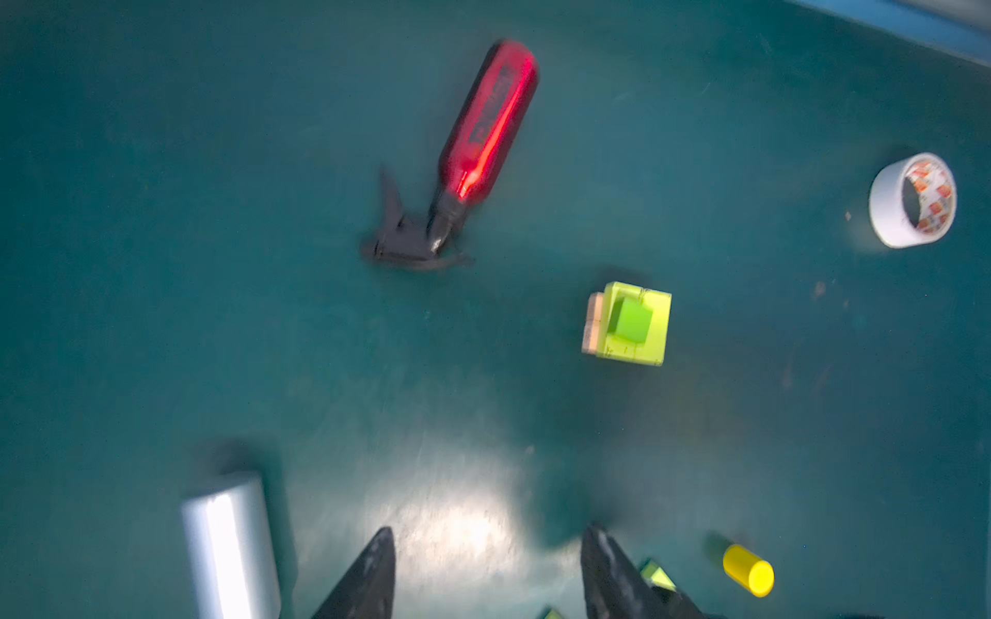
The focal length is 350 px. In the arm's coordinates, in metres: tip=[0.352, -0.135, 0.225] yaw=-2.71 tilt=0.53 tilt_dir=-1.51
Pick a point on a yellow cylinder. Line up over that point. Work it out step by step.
Yellow cylinder: at (745, 566)
Going straight down, the gripper lands at: (433, 406)
Error right in the image ≈ 0.307 m
Error up in the image ≈ -0.156 m
Image right, in the arm's axes = (cos(yaw), sin(yaw)) = (cos(-2.71), sin(-2.71)) = (-0.908, -0.418)
Image up, in the arm's axes = (-sin(yaw), cos(yaw)) = (0.418, -0.908)
Move = error right · image right + error up · image up = 0.307 · (-0.908, -0.418) + (-0.156) · (0.418, -0.908) = (-0.344, 0.013) m
Target = tip + move = (0.352, -0.135) + (-0.344, 0.013) = (0.008, -0.122) m
Length of the move = √((-0.344)² + 0.013²) = 0.344 m
Already lined up (within 0.02 m)? 0.344 ≥ 0.02, so no
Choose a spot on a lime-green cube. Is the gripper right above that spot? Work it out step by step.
Lime-green cube: at (631, 316)
Going straight down, the gripper lands at: (433, 406)
Error right in the image ≈ 0.166 m
Error up in the image ≈ 0.072 m
Image right, in the arm's axes = (cos(yaw), sin(yaw)) = (cos(-2.71), sin(-2.71)) = (-0.908, -0.418)
Image up, in the arm's axes = (-sin(yaw), cos(yaw)) = (0.418, -0.908)
Move = error right · image right + error up · image up = 0.166 · (-0.908, -0.418) + 0.072 · (0.418, -0.908) = (-0.121, -0.135) m
Target = tip + move = (0.352, -0.135) + (-0.121, -0.135) = (0.231, -0.270) m
Length of the move = √((-0.121)² + (-0.135)²) = 0.181 m
Lined up (within 0.02 m)? 0.181 ≥ 0.02, so no
